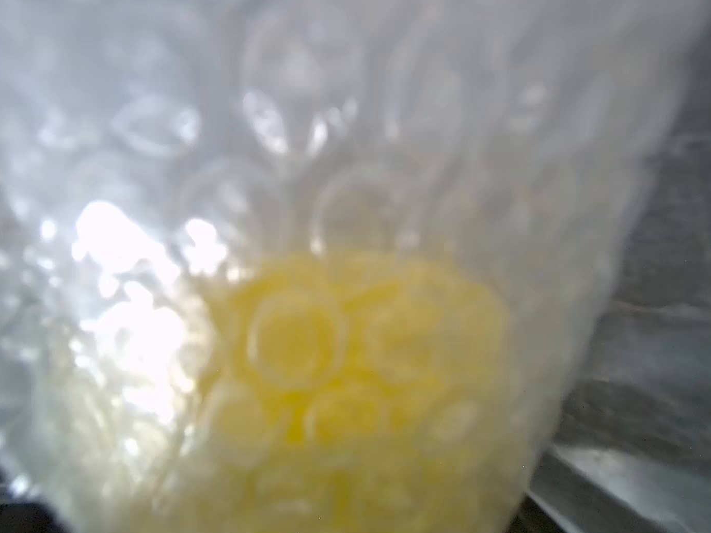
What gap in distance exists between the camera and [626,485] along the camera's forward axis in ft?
0.27

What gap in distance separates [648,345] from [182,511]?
0.10m

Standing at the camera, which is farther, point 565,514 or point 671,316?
point 565,514

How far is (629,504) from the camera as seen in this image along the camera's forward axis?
0.275 ft

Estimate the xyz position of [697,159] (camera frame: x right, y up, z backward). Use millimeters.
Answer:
(59, 17, -68)

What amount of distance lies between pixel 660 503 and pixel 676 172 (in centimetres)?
6.4

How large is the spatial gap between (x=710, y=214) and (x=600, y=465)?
0.06 meters

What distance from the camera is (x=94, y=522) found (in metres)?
0.06

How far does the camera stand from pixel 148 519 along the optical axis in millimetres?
58

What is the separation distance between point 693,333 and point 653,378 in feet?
0.04

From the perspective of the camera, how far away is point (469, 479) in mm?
70

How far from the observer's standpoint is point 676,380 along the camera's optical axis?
0.07 meters

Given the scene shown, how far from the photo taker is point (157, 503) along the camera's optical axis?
2.26 inches

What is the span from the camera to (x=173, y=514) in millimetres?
57

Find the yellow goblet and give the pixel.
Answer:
(358,356)

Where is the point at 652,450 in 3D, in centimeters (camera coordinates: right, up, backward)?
(6.2, -3.6, -7.9)
